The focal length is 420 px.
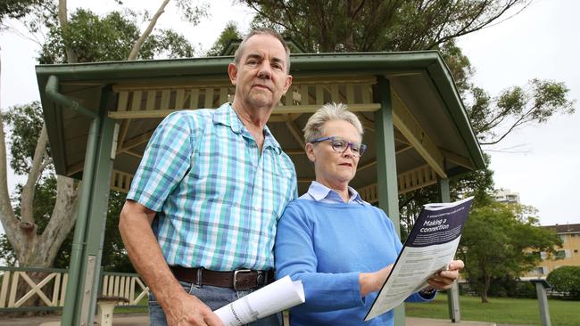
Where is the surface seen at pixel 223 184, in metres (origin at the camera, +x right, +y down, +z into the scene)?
(-0.24, 0.08, 1.53)

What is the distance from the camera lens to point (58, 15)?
600 inches

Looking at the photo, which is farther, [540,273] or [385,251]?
[540,273]

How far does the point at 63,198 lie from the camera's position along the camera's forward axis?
44.1ft

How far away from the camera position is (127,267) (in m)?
28.0

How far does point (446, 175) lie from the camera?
25.2ft

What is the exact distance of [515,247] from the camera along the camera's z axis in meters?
33.8

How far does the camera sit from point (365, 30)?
40.4 feet

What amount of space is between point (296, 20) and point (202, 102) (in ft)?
26.5

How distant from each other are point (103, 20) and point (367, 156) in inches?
388

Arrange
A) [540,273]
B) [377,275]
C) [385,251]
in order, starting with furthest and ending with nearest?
[540,273] → [385,251] → [377,275]

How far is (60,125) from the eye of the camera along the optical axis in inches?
230

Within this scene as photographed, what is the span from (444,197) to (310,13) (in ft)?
23.5

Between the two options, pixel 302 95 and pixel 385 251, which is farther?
pixel 302 95

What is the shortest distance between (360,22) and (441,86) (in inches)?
305

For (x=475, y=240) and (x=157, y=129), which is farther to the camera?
(x=475, y=240)

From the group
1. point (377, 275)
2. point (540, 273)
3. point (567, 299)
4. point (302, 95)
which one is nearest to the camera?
point (377, 275)

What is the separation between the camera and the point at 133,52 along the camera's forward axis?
15047mm

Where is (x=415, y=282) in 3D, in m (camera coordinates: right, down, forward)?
(0.43, 0.41, 1.45)

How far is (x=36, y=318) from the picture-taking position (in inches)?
483

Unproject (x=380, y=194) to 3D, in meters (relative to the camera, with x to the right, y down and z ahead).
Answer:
(0.97, 0.34, 4.51)

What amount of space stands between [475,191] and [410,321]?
957 cm

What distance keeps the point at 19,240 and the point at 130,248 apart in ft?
46.7
